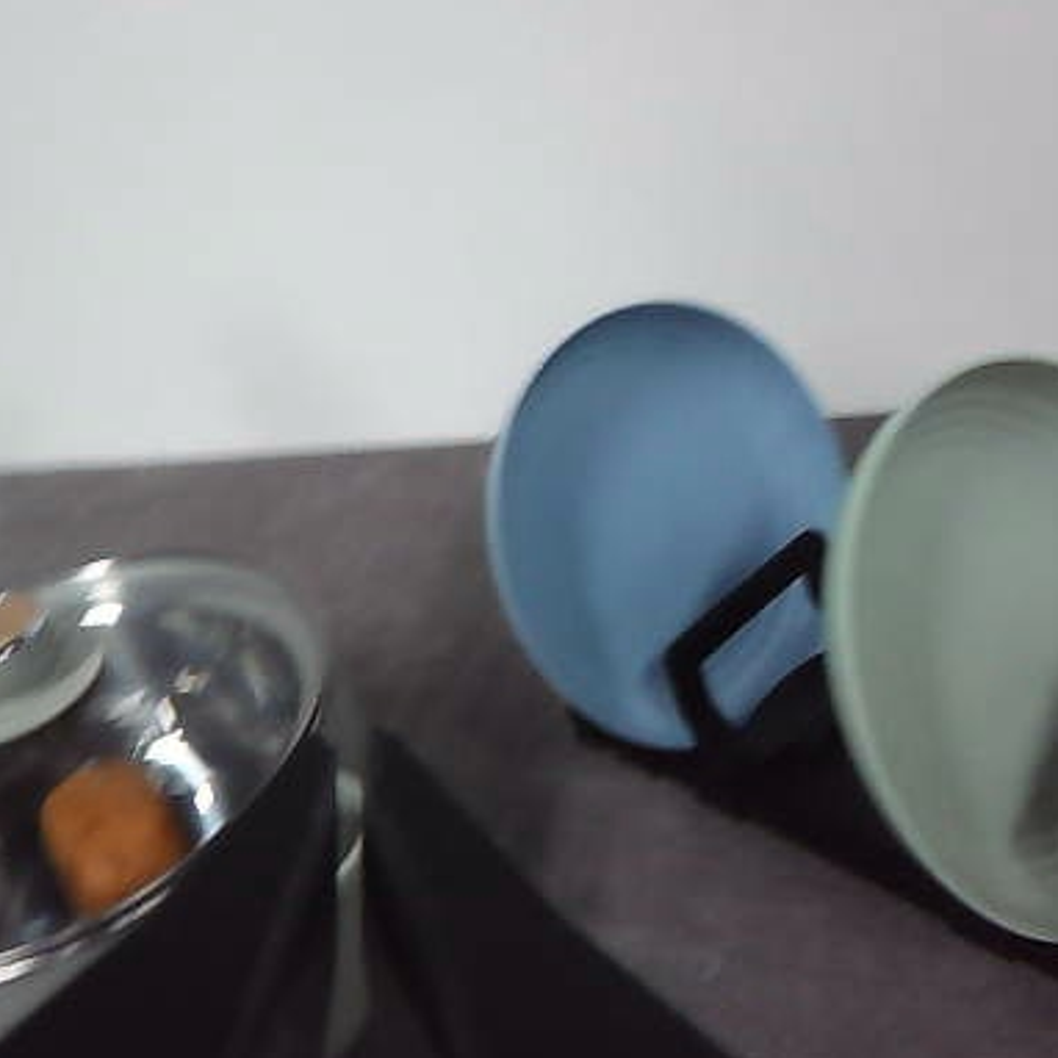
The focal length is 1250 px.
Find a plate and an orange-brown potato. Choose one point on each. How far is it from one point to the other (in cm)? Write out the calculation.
Plate: pixel (1020, 547), depth ≈ 46.5 cm
Orange-brown potato: pixel (109, 829), depth ≈ 50.7 cm
Difference across the image ≈ 36.3 cm
Depth difference = 50.7 − 46.5 = 4.2 cm
Total distance = √(difference across the image² + depth difference²) = √(36.3² + 4.2²) = 36.5 cm
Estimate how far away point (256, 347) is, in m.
0.953
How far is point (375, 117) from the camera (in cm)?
80.6
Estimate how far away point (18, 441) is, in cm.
112.0
